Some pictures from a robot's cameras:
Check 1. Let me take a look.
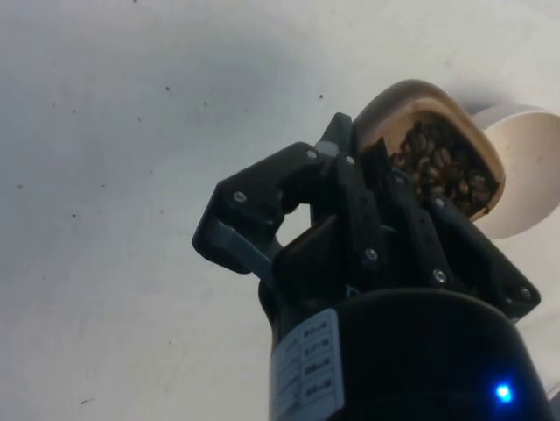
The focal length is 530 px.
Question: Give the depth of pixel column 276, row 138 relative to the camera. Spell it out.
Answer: four hundred twenty-one millimetres

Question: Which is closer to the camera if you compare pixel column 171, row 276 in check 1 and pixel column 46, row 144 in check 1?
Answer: pixel column 46, row 144 in check 1

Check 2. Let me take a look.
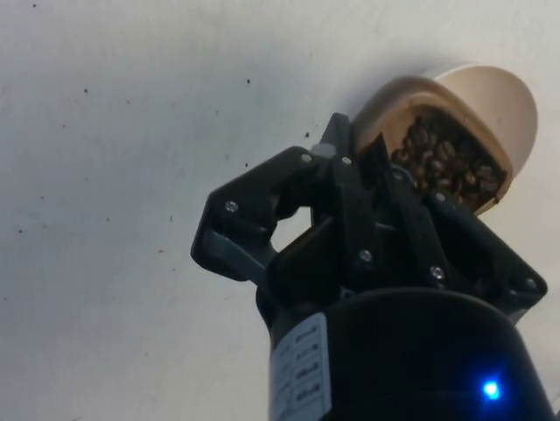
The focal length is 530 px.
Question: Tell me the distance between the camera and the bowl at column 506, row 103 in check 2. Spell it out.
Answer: four hundred fourteen millimetres

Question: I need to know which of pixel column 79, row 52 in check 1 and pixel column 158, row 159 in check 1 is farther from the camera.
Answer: pixel column 158, row 159 in check 1

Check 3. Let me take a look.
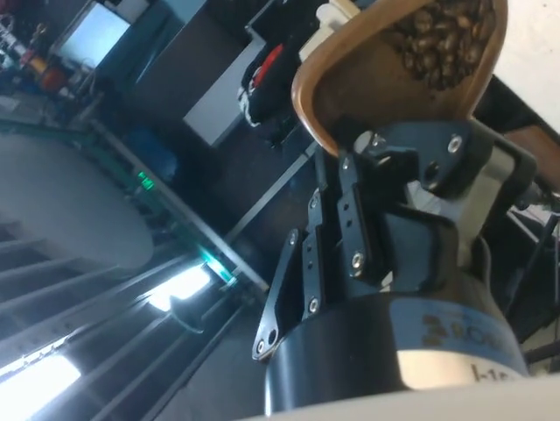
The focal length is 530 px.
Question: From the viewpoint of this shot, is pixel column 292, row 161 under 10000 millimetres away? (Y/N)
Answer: Y

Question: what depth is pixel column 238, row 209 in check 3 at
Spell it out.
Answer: four thousand three hundred eight millimetres

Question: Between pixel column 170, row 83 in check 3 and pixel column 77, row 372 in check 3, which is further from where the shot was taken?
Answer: pixel column 170, row 83 in check 3

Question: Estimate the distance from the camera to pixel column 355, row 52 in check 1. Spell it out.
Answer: three hundred ninety-five millimetres

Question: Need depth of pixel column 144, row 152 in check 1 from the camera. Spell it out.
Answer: four hundred six millimetres

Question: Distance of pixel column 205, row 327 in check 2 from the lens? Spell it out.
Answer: five hundred seven millimetres

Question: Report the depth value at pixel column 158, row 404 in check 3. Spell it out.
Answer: two thousand eight hundred twenty-five millimetres

